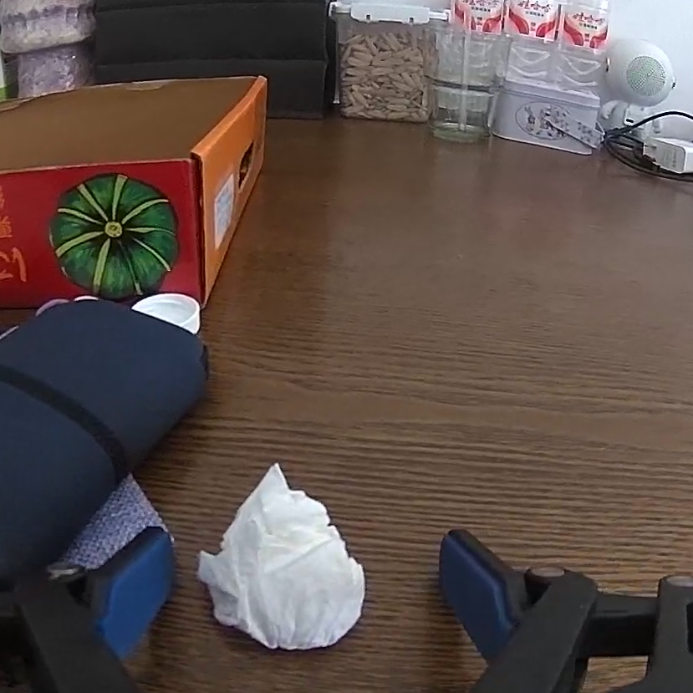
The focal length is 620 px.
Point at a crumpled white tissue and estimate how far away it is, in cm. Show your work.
Location: (287, 579)
Edges: (229, 526), (347, 632)
Size in pixels = sqrt((347 - 229)^2 + (632 - 526)^2) = 159 px
Physical size ≈ 3.9 cm
Depth = focal length * physical size / size in pixels = 620 * 3.9 / 159 = 15.2 cm
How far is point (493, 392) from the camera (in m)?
0.232
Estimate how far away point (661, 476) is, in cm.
19.4
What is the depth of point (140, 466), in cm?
19.7
